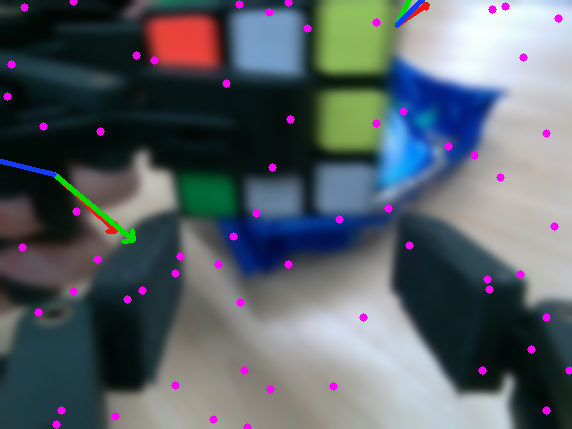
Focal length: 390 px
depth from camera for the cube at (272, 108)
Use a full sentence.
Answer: From the lens, the cube at (272, 108) is about 2.6 in away.
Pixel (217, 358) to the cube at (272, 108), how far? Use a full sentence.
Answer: The distance of pixel (217, 358) from the cube at (272, 108) is about 7.0 in.
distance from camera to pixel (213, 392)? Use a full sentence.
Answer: In camera coordinates, pixel (213, 392) has a depth of 7.8 in.
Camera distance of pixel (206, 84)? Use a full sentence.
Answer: Judging by eye, pixel (206, 84) is 2.5 in from the camera.
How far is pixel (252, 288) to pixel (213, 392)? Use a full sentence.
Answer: Measured point to point, pixel (252, 288) and pixel (213, 392) are 2.5 in apart.
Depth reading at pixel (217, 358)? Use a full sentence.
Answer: The distance from the camera to pixel (217, 358) is 8.3 in.
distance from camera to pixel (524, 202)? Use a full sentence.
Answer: Along the camera's viewing axis, pixel (524, 202) is 9.8 in out.
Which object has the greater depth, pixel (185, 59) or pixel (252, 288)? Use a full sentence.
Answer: Comparing pixel (185, 59) with pixel (252, 288), the object at greater depth is pixel (252, 288).
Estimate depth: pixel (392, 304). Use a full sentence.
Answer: Pixel (392, 304) lies at roughly 8.5 in from the camera.
